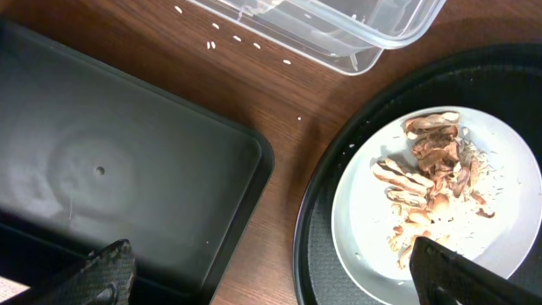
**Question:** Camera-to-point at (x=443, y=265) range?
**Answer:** roughly 7.7 cm

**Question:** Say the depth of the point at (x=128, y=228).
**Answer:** roughly 26.4 cm

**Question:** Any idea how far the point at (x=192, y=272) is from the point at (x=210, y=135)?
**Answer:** roughly 13.2 cm

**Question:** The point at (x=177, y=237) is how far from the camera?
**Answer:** roughly 26.6 cm

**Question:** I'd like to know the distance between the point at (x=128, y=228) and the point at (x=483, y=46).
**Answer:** roughly 35.7 cm

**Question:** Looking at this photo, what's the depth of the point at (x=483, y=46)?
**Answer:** roughly 24.3 cm

